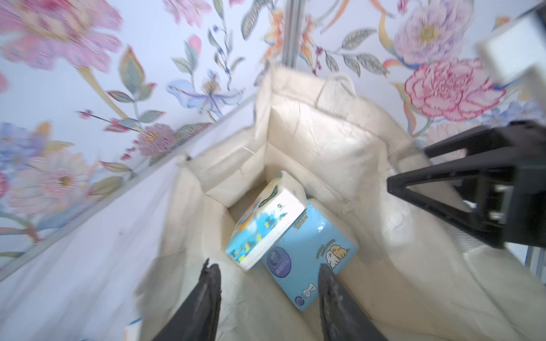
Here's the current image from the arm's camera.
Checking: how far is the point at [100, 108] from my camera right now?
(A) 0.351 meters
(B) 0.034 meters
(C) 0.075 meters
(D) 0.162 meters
(A)
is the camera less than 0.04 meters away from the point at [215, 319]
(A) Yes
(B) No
(B)
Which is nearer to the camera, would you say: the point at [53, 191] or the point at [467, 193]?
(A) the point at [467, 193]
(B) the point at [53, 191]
(A)
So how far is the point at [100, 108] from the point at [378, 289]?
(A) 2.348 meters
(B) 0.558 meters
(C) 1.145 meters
(B)
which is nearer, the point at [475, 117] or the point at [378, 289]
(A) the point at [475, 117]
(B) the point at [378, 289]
(B)
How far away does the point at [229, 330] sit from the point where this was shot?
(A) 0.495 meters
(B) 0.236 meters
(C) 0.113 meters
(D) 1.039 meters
(B)
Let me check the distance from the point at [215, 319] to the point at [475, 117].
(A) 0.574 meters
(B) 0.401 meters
(A)
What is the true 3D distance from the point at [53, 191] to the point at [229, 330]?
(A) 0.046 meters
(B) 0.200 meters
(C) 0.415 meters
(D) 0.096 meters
(C)
